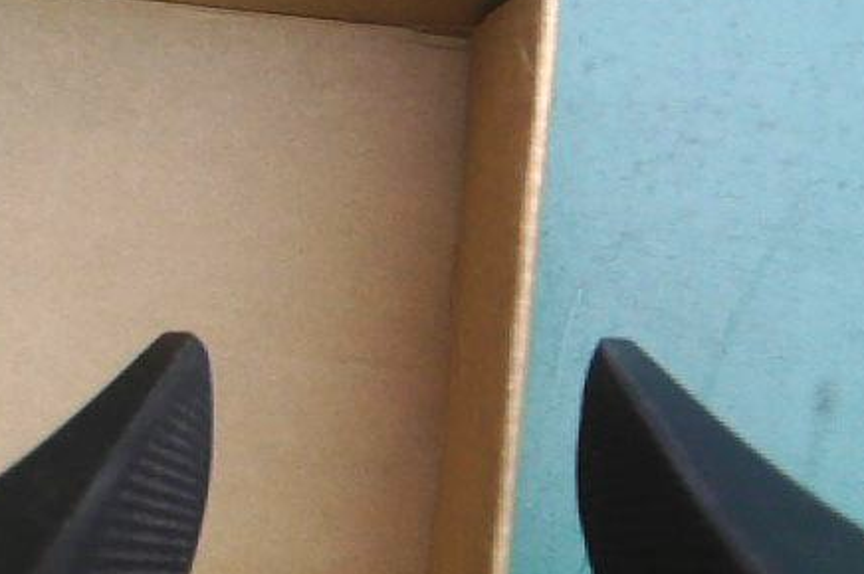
[request] How much left-right adjustment before the fingers are lined up with the box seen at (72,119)?
[reply] Left: 86mm
[request] What's the z-distance of the box from the camera?
[reply] ~264mm
